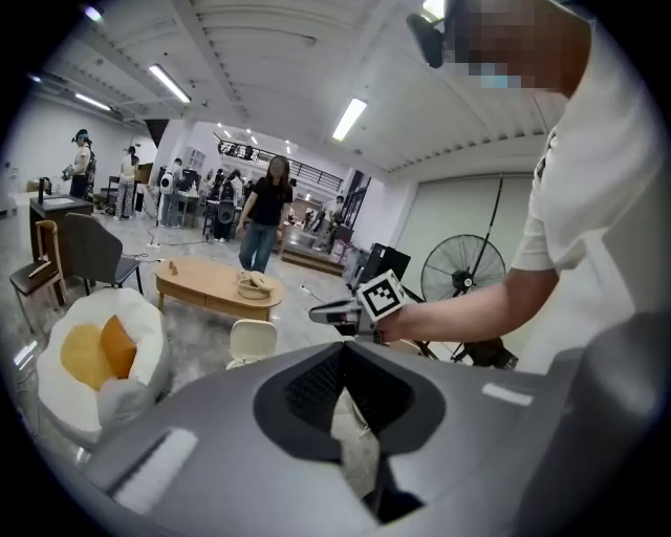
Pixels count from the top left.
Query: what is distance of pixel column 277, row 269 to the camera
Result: Approx. 2745 mm.
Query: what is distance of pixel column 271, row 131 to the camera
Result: Approx. 2865 mm.
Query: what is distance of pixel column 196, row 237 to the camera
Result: Approx. 2578 mm.
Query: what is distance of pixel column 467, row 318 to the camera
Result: Approx. 236 mm.
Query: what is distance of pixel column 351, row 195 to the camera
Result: Approx. 5547 mm.
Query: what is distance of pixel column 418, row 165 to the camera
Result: Approx. 2683 mm.
